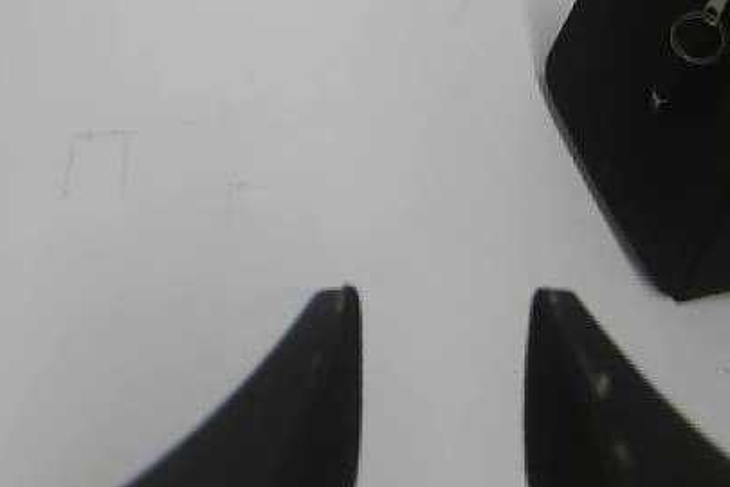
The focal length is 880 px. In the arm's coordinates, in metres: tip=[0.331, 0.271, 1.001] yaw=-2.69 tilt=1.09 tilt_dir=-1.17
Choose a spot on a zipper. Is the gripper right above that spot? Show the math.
Zipper: at (714, 13)
Spot straight below the gripper: below the picture
Error right in the picture ~ 0.114 m
Error up in the picture ~ 0.198 m
Picture right, in the arm's axes = (cos(yaw), sin(yaw)) = (cos(-2.69), sin(-2.69)) = (-0.900, -0.436)
Picture up, in the arm's axes = (-sin(yaw), cos(yaw)) = (0.436, -0.900)
Move = error right * picture right + error up * picture up = 0.114 * (-0.900, -0.436) + 0.198 * (0.436, -0.900) = (-0.016, -0.228) m
Goal = tip + move = (0.331, 0.271) + (-0.016, -0.228) = (0.315, 0.043) m
Distance to move = sqrt((-0.016)**2 + (-0.228)**2) = 0.229 m
Lined up (within 0.02 m)? 0.229 >= 0.02, so no
